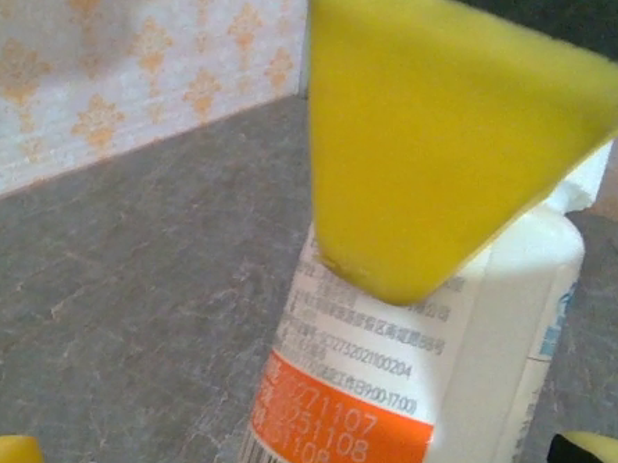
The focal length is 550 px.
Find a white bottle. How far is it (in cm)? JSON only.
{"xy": [392, 412], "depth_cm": 7.5}
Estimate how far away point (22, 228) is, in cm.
44.2
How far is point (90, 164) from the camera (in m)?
0.54
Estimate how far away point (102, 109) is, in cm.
52.8
